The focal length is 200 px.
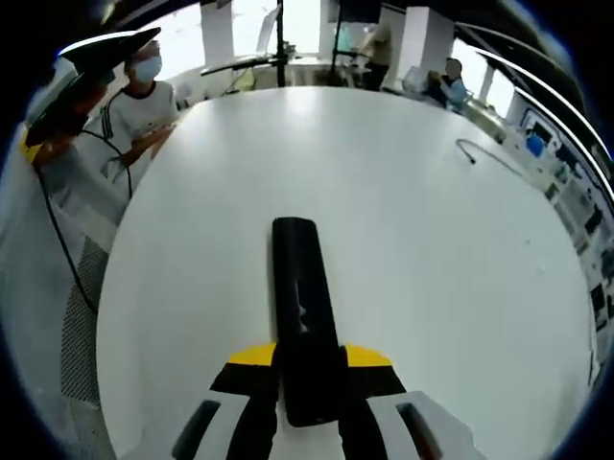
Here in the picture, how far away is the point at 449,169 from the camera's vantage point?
26.6cm

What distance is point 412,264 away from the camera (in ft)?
0.53

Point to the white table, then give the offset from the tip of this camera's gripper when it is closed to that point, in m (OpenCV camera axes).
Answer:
(432,240), offset (0.115, -0.063, 0.051)

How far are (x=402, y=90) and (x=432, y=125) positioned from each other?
7.522 feet

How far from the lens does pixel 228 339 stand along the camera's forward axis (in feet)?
0.41

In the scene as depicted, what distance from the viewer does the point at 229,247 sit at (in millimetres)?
167

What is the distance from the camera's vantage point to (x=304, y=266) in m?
0.14

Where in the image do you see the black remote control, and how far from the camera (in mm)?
[304,321], 119 mm

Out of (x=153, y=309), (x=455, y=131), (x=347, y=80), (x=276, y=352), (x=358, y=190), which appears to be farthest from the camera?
(x=347, y=80)

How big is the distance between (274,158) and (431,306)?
24.3cm

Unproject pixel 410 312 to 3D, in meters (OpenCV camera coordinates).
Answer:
(0.080, 0.051, 0.139)

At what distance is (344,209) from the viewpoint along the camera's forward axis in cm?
19.5

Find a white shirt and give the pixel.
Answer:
[144, 105]

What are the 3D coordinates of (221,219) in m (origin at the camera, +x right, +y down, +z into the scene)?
(-0.084, -0.027, 0.184)

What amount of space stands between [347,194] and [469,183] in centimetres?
24.0

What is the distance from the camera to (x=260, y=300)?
14.3 cm

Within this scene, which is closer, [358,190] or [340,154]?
[358,190]

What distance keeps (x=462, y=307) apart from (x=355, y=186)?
16.9 centimetres

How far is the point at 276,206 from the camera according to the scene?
0.20 meters

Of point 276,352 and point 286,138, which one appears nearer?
point 276,352
